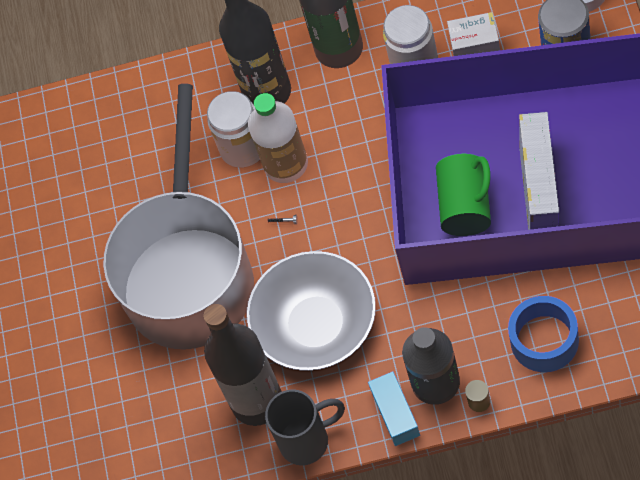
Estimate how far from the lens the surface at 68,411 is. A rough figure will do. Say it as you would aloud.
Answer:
ten feet
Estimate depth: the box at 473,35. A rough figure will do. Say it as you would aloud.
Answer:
ten feet
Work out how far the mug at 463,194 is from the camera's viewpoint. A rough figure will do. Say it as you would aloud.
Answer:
nine feet
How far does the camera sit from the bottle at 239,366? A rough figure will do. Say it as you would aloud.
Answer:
nine feet
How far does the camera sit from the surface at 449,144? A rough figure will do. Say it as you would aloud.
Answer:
ten feet
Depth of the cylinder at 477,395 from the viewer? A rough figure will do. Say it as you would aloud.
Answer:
nine feet
